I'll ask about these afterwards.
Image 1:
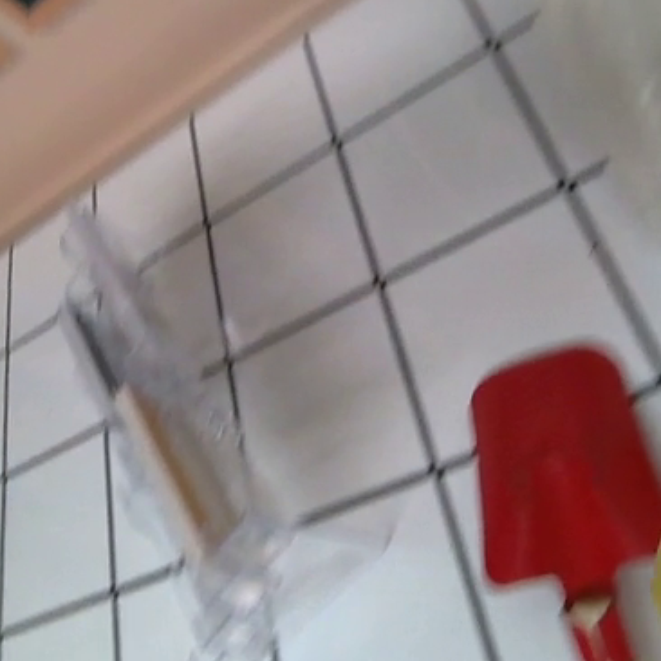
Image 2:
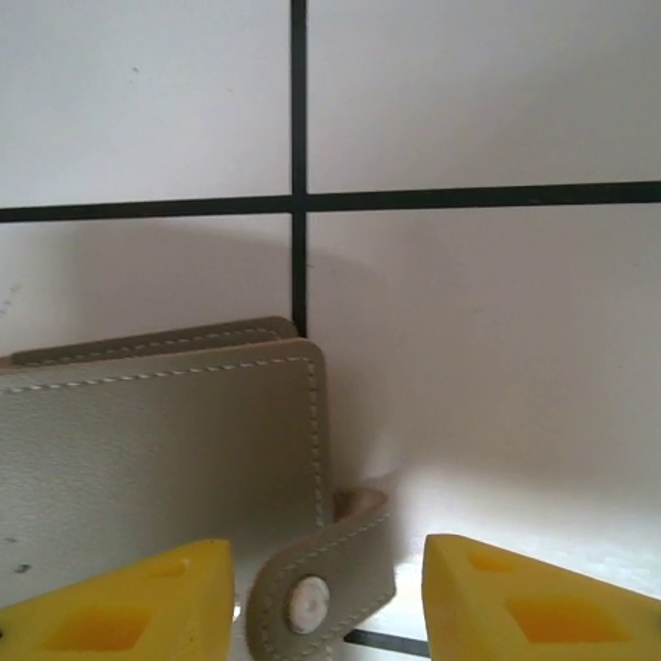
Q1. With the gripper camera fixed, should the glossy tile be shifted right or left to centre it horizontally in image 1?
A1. Left.

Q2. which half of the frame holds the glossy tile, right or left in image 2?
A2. Left.

